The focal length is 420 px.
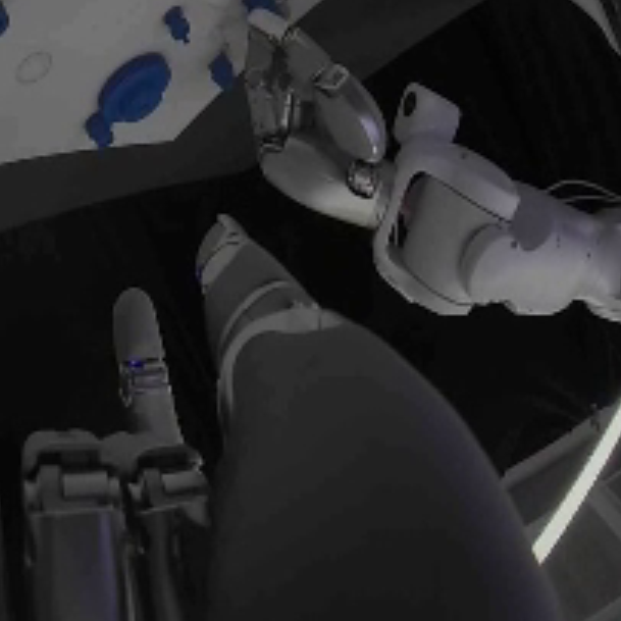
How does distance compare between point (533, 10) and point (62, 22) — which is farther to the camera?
point (533, 10)

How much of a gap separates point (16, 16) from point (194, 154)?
1.494 ft

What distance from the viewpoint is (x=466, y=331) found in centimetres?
119.7

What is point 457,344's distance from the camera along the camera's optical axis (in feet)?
3.923

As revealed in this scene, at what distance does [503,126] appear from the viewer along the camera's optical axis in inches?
46.19

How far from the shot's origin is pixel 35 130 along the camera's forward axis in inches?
10.16

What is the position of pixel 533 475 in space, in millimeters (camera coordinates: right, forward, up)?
(1503, 2444, -811)

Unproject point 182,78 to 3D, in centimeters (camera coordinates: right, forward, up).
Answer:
(-11.4, 35.8, 17.9)

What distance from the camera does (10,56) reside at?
18.2 cm

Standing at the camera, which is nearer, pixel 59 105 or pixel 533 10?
pixel 59 105

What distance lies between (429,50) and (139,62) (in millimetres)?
1081

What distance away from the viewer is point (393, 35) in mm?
611

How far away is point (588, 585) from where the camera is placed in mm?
1729

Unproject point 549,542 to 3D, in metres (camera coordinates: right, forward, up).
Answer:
(1.012, 1.446, -0.714)

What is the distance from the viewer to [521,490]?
238.5 cm

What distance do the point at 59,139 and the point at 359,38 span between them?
42.1 cm

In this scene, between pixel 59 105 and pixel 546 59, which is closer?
pixel 59 105

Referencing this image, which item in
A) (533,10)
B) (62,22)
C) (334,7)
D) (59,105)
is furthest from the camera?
(533,10)

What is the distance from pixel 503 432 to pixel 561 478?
1.543 meters

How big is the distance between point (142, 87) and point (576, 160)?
1.403 meters

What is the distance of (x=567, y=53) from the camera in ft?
3.977

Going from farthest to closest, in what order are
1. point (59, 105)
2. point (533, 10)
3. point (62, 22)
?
point (533, 10) → point (59, 105) → point (62, 22)

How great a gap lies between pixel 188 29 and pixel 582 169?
1401mm
